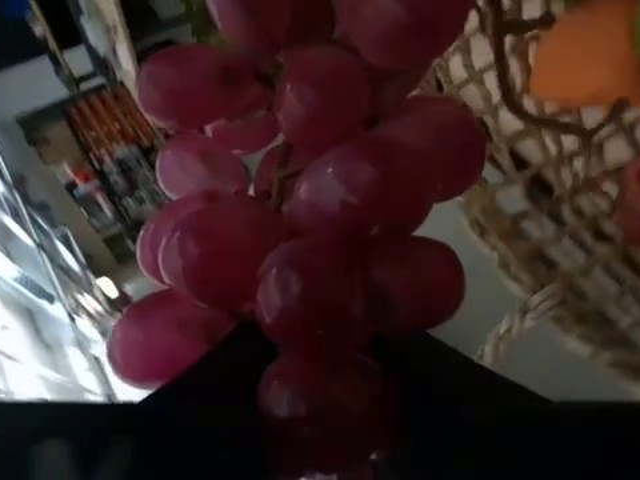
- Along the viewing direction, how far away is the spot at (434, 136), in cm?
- About 9.9 centimeters.
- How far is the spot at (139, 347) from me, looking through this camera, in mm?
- Roughly 94 millimeters from the viewpoint.
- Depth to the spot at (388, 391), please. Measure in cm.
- Depth: 8.1 centimeters.
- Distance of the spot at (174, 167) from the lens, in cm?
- 11.2 centimeters from the camera.
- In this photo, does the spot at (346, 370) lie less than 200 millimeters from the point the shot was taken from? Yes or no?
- yes
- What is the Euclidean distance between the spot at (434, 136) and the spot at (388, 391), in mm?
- The distance is about 56 millimeters.
